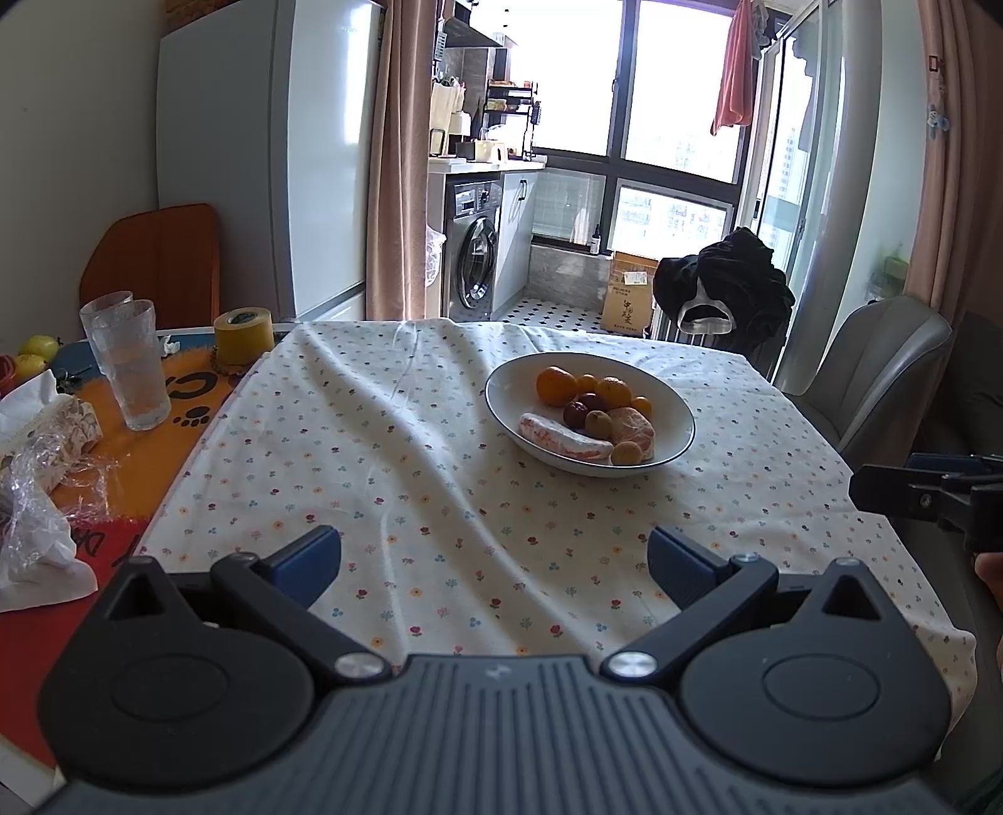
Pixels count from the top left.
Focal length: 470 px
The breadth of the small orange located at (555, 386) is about 4.2 cm.
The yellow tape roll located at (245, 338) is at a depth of 52.1 cm.
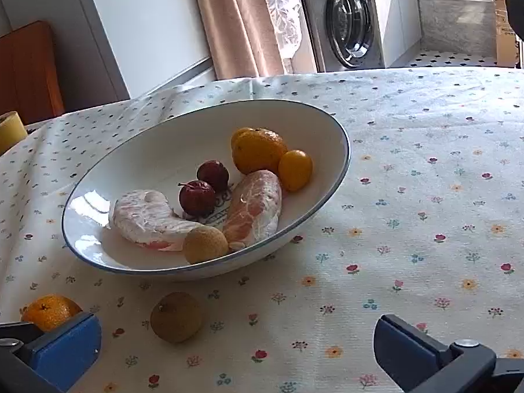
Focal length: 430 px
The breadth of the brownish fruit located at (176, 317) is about 2.5 cm.
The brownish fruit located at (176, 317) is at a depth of 21.8 cm.
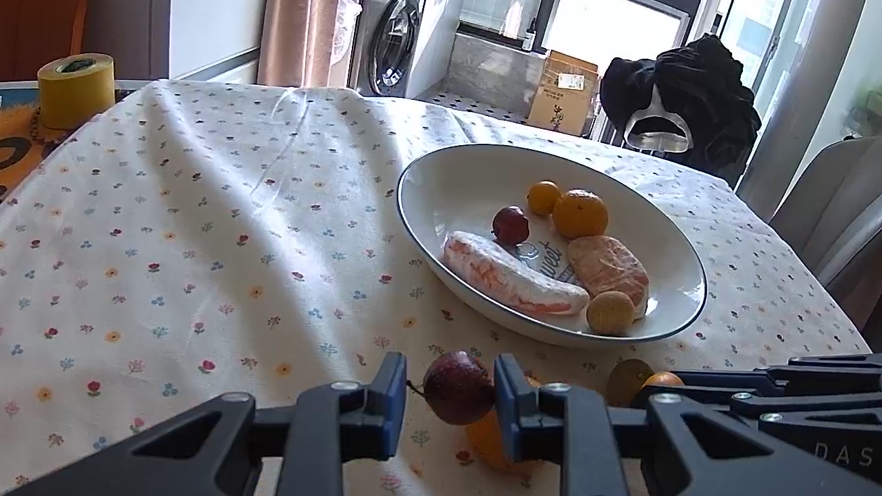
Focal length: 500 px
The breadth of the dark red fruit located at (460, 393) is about 1.8 cm.
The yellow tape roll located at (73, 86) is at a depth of 33.5 cm.
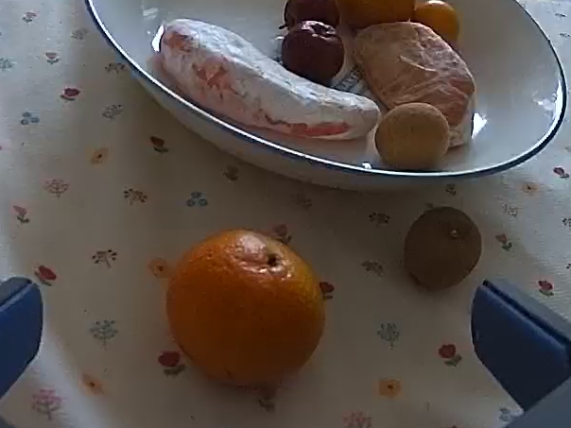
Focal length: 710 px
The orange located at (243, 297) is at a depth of 17.3 cm.
